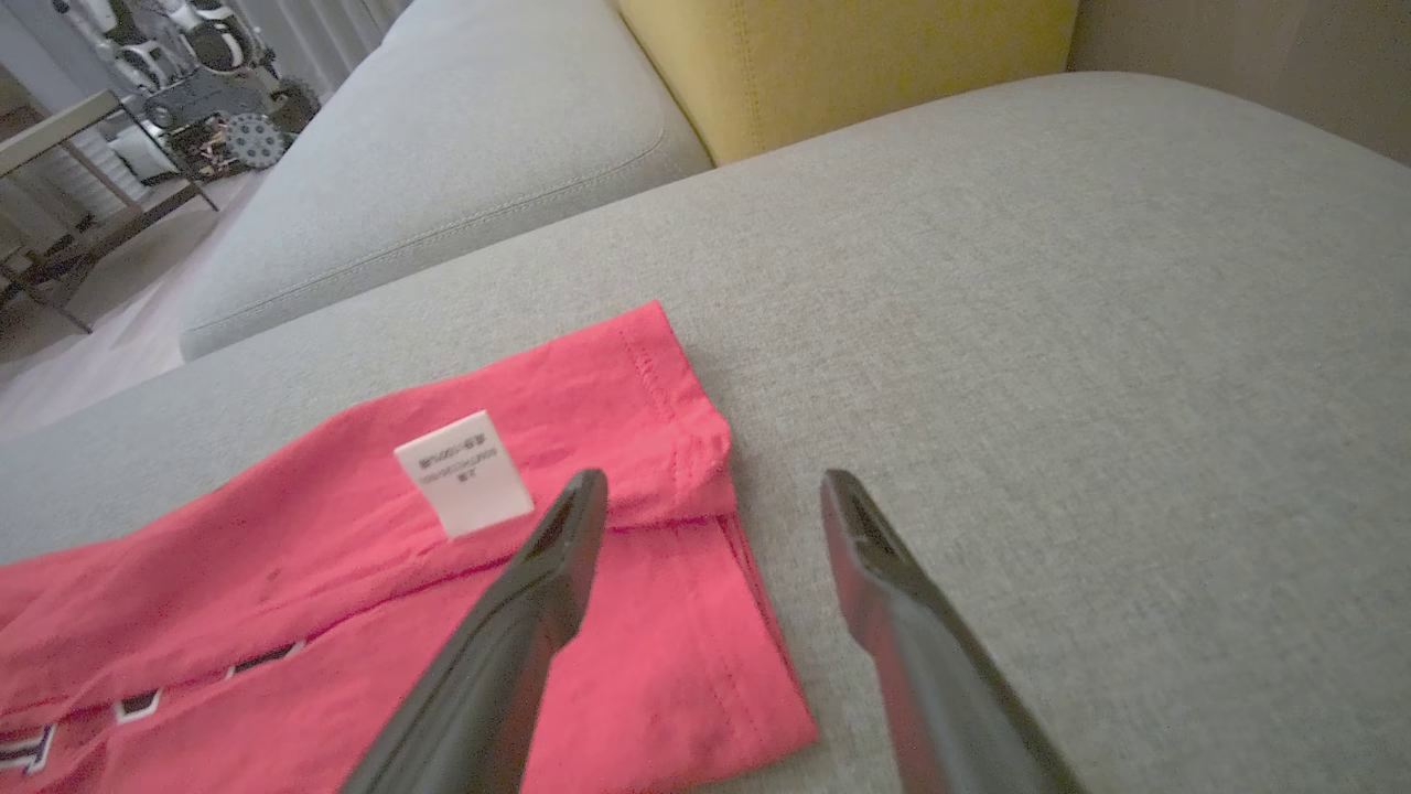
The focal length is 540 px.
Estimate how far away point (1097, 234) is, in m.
0.213
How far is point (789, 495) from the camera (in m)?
0.168
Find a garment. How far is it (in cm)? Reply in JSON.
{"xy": [305, 560], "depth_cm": 18.0}
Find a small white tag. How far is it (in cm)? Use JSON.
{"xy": [458, 464], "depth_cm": 14.9}
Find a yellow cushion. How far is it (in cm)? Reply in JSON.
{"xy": [781, 70], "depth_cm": 41.1}
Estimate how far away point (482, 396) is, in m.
0.192
